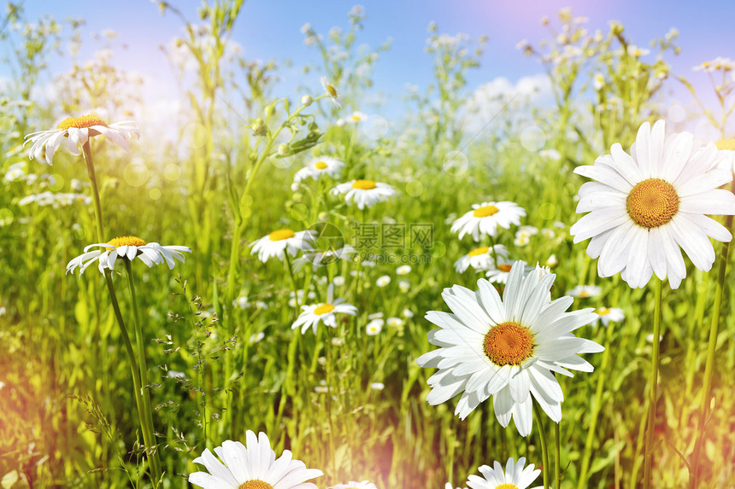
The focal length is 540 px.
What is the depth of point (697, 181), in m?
0.178
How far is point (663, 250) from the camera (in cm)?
17.9
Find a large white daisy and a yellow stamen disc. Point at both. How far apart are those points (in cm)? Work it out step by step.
Large white daisy: at (507, 346), depth: about 18.2 cm
Yellow stamen disc: at (652, 203), depth: about 18.3 cm
Difference in the image plane: about 6.9 cm
Depth difference = 18.3 - 18.2 = 0.1 cm
Distance = sqrt(difference in the image plane^2 + depth difference^2) = sqrt(6.9^2 + 0.1^2) = 6.9 cm
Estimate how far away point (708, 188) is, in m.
0.174
